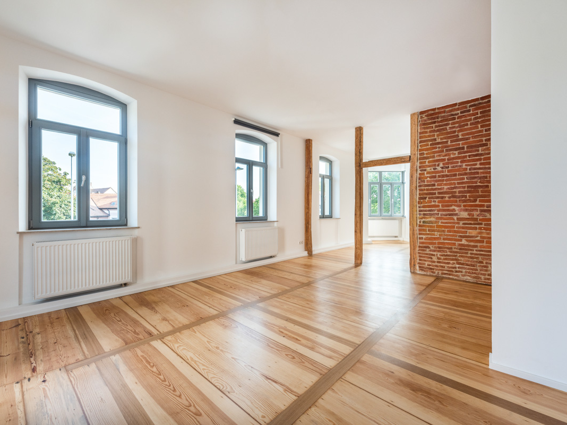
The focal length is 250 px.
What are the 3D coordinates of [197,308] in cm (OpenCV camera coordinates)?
(-99, 111, 291)

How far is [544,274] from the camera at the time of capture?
1553mm

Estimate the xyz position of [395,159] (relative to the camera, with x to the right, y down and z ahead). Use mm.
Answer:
(2137, -1011, 4762)

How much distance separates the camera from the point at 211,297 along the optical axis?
10.6 ft

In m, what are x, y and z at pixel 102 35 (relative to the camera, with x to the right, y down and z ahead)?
(-1.82, -1.78, 2.54)

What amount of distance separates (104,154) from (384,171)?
8.87 meters

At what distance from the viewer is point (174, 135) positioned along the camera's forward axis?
152 inches

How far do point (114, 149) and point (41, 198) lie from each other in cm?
103

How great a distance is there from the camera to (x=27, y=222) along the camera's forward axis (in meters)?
2.85

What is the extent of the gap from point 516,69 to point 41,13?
386cm

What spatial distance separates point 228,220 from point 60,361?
2.96 meters

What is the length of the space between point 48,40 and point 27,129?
0.98 meters

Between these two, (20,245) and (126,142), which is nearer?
(20,245)

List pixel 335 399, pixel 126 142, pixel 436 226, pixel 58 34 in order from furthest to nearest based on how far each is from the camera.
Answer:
1. pixel 436 226
2. pixel 126 142
3. pixel 58 34
4. pixel 335 399

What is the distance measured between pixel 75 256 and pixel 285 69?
11.0 feet

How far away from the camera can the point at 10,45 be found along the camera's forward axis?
264 centimetres

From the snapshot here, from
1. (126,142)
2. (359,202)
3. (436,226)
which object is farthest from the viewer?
(359,202)

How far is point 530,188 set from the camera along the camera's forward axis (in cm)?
160

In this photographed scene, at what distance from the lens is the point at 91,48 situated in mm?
2747

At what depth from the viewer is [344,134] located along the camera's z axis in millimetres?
5870

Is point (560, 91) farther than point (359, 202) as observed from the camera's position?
No

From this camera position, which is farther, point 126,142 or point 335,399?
point 126,142

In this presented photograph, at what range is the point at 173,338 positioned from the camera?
2.21m
